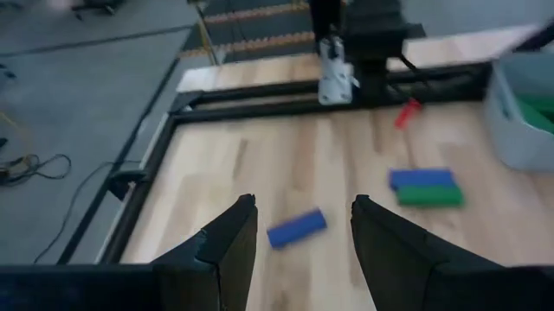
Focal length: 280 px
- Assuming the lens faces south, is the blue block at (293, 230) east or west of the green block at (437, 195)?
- east
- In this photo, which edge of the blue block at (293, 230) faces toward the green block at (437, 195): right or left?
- right
